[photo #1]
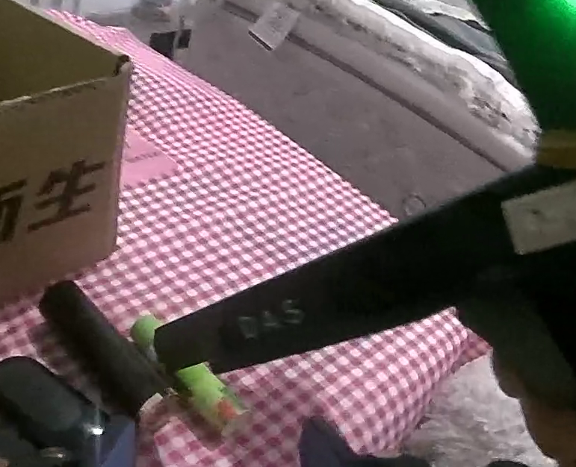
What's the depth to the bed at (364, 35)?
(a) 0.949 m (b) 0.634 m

b

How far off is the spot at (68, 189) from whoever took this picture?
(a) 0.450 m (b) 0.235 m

b

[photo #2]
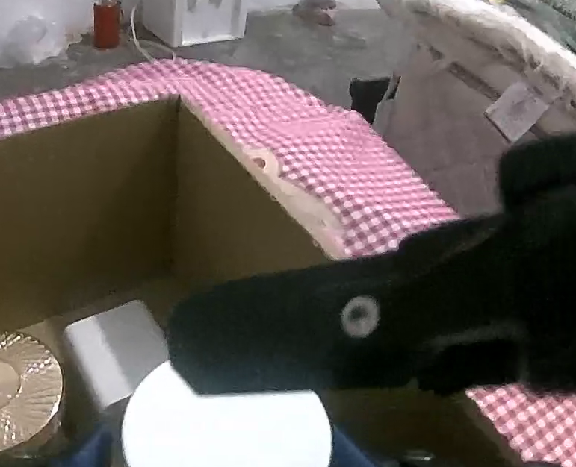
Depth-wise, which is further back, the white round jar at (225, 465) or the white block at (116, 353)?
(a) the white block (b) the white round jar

a

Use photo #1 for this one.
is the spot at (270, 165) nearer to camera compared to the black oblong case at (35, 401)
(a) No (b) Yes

a

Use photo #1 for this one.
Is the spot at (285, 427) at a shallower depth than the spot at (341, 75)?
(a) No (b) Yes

b

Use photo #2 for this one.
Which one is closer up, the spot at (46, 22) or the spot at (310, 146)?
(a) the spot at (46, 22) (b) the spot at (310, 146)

b

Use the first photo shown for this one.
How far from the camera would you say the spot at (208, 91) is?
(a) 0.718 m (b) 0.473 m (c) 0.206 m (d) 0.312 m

b

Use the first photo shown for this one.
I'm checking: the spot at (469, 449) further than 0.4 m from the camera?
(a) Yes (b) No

b

